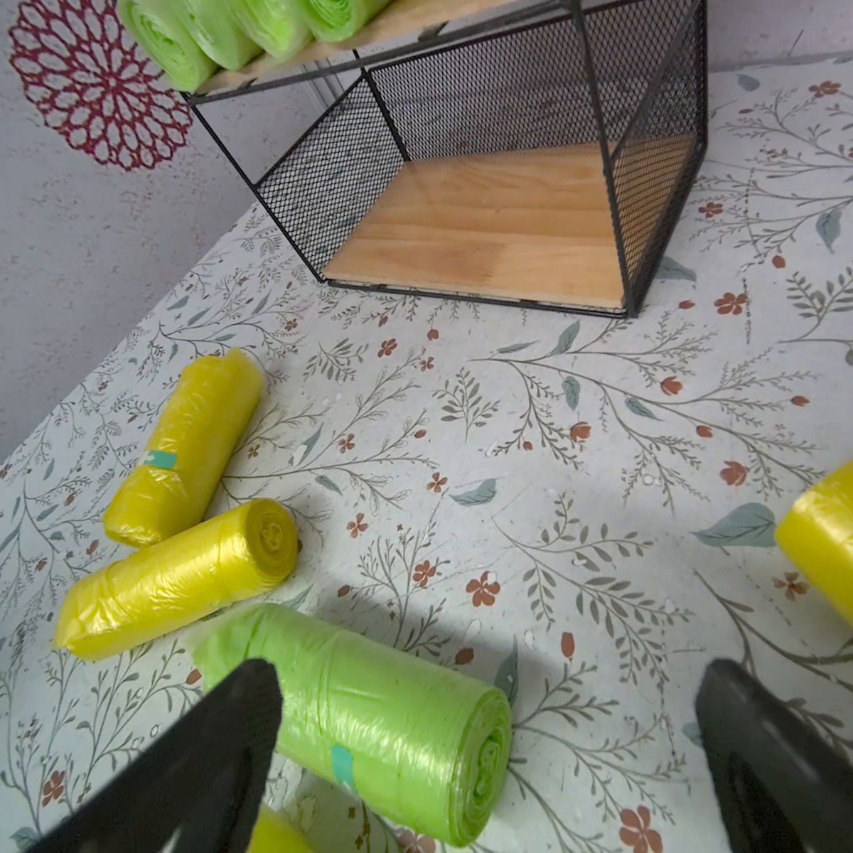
[request] which way must the yellow trash-bag roll at 163,495 travel sideways to end up centred in the photo?
[reply] Right.
[request] In this photo, which way must the yellow trash-bag roll at 163,495 travel vertically to reach the light green roll at 168,43: up or down?
[reply] Up.
[request] quick one: gripper goes right, does it move away from the light green roll at 168,43?
[reply] Yep.
